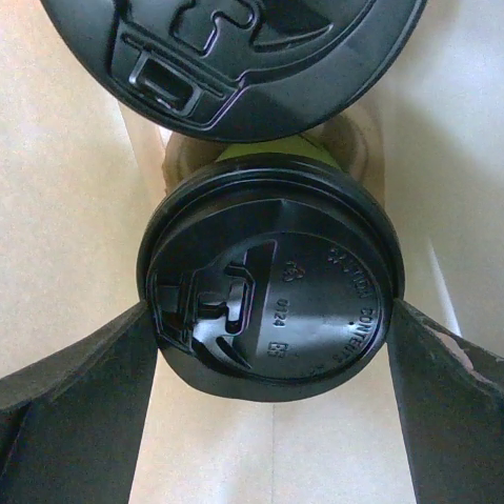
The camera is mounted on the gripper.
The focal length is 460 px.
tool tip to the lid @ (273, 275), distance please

~0.02m

